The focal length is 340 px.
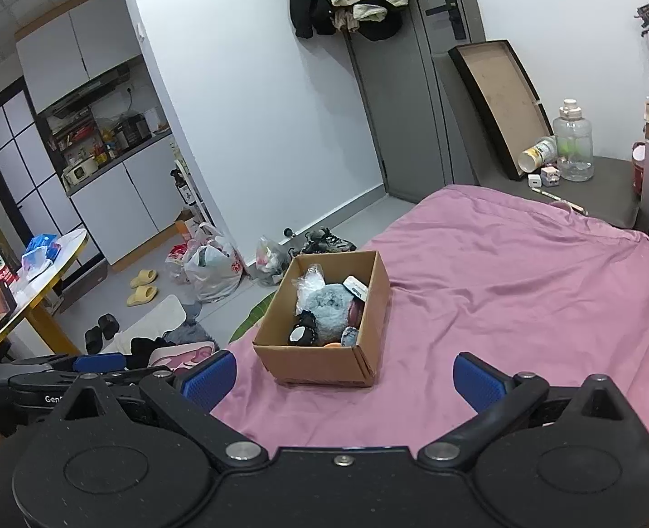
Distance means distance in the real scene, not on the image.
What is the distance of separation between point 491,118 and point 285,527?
3.296 feet

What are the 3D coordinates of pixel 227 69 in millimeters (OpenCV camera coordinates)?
(-438, -856, 1276)

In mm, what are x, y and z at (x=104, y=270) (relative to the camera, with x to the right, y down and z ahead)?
(-1945, 44, 2540)

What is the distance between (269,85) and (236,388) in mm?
1364

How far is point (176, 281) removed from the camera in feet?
6.074

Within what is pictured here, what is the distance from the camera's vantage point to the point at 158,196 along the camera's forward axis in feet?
7.981

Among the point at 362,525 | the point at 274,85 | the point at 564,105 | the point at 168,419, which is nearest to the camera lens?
the point at 362,525

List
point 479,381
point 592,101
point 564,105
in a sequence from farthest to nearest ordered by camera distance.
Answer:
1. point 592,101
2. point 564,105
3. point 479,381

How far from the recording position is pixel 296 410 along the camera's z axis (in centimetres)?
46.7

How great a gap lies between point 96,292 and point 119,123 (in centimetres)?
140.1

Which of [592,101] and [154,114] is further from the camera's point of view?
[154,114]

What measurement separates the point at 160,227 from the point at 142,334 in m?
1.234

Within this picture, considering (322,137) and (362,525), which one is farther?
(322,137)

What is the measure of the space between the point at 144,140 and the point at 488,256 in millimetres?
2694

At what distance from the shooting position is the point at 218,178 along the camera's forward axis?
144.5cm

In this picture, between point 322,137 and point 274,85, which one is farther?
point 322,137

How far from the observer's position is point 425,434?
363mm

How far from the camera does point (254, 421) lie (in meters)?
0.469

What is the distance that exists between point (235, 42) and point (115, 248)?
190.7 cm

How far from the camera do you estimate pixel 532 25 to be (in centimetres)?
75.9

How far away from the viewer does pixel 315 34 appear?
140.8 centimetres

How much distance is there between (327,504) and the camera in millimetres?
43

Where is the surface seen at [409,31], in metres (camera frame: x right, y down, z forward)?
(0.354, -1.012, 1.186)
